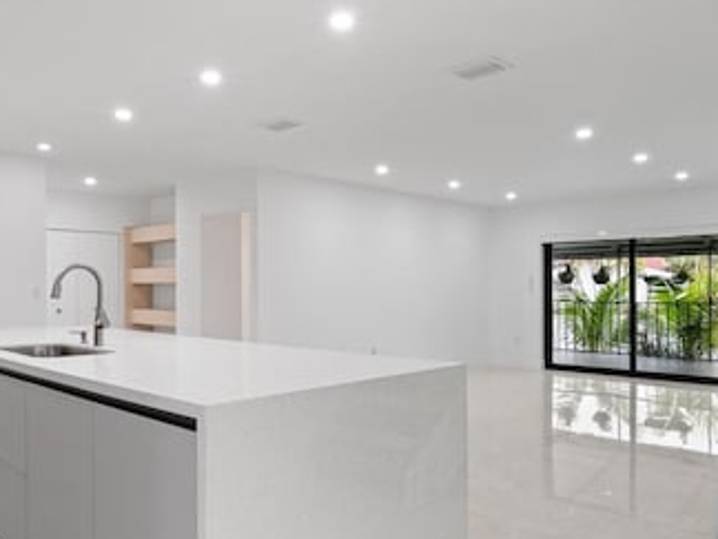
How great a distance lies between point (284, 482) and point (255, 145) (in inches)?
180

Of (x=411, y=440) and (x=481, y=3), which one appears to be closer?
(x=411, y=440)

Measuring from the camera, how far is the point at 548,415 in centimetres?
610

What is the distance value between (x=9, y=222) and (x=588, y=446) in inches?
213

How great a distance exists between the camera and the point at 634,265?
9.35m

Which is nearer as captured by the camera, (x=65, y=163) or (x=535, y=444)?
(x=535, y=444)

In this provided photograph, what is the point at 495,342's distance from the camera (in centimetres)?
1032

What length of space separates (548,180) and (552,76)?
401 cm

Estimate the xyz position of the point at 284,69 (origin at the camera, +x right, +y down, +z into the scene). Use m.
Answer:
(-0.47, -1.24, 3.93)

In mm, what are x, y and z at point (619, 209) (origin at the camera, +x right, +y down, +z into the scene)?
(3543, -834, 9155)

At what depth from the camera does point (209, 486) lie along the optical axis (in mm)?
1617

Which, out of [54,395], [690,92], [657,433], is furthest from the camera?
[657,433]

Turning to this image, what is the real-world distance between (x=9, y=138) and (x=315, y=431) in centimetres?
483

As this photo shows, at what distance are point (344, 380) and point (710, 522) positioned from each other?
243 centimetres

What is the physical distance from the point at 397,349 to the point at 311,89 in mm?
4986

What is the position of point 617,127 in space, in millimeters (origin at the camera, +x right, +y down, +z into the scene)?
(2127, -1188, 5530)

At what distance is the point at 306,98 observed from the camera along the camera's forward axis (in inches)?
179

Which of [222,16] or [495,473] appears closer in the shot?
[222,16]

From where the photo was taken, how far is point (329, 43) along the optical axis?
352 cm

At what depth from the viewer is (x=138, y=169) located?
7061 millimetres

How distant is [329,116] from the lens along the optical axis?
5024 mm

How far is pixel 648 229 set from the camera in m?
8.92

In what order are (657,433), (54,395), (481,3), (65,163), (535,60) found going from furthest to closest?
(65,163) > (657,433) > (535,60) > (481,3) > (54,395)
